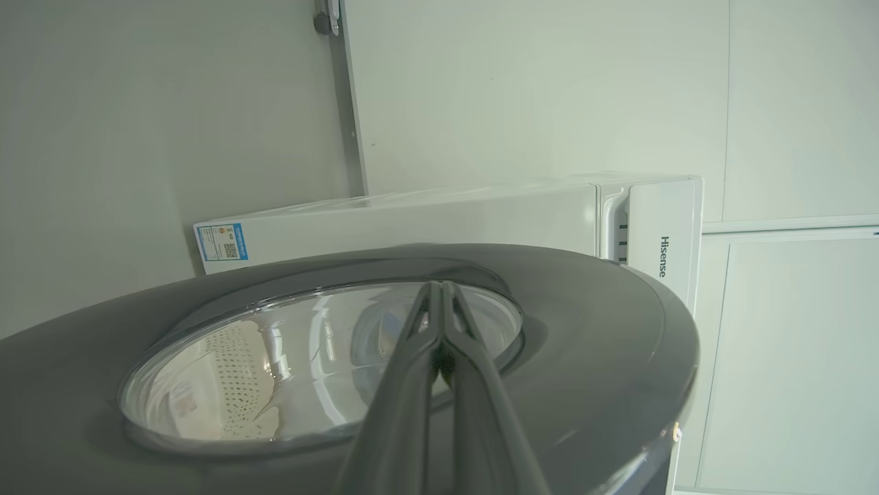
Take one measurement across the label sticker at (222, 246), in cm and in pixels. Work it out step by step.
Real size ≈ 6.3 cm
Endpoints: (221, 225), (224, 260)
Size in pixels = √((224 − 221)² + (260 − 225)²) = 35 px
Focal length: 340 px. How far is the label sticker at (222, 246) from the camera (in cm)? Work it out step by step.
Depth = focal length × real size ÷ size in pixels = 340 × 6.3 ÷ 35 = 61.2 cm
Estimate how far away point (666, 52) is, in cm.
82.9
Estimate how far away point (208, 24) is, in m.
0.688
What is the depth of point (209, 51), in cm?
68.9
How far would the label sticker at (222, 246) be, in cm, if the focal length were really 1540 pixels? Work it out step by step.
Depth = focal length × real size ÷ size in pixels = 1540 × 6.3 ÷ 35 = 277.2 cm
